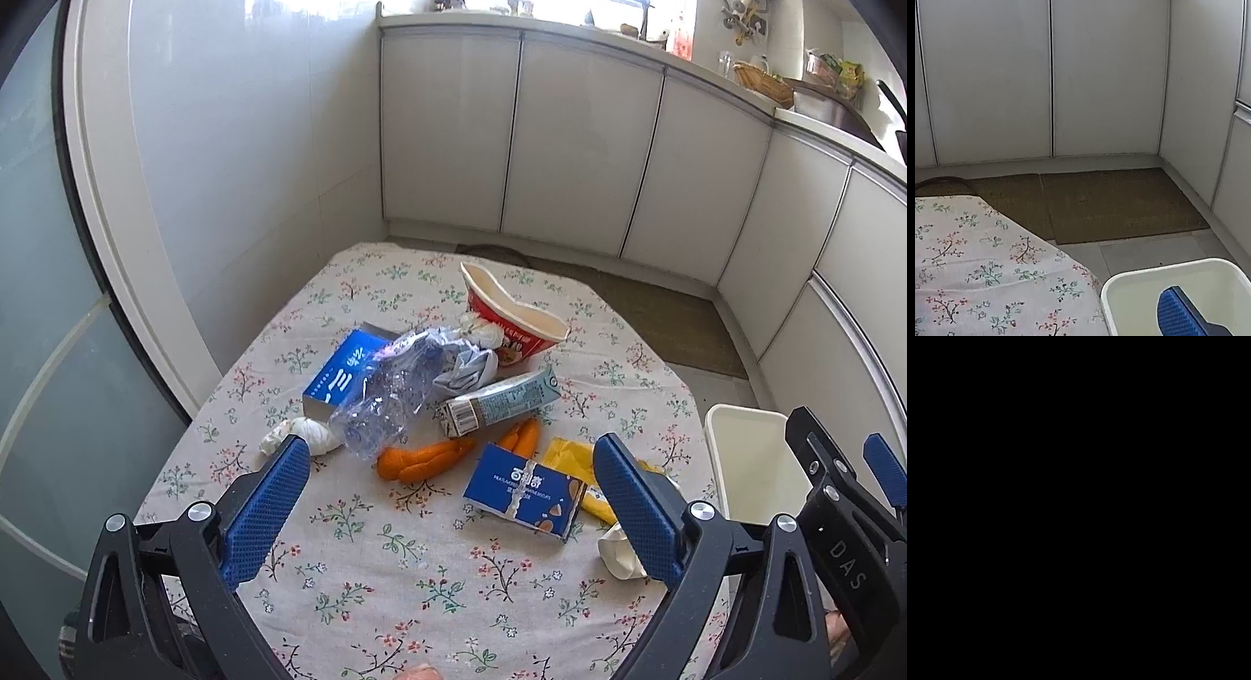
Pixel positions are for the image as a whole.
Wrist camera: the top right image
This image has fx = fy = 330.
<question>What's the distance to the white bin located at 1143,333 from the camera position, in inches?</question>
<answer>I'd say 18.7in.</answer>
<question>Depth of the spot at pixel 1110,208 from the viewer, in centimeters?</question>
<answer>Depth: 102.6cm.</answer>
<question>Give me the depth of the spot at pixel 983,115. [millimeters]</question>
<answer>Looks like 1016mm.</answer>
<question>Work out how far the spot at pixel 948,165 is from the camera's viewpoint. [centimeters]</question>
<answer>107.4cm or so.</answer>
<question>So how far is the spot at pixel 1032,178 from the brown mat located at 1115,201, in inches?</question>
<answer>~12.2in</answer>
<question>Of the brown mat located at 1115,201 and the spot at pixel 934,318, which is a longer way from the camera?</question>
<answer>It would be the brown mat located at 1115,201.</answer>
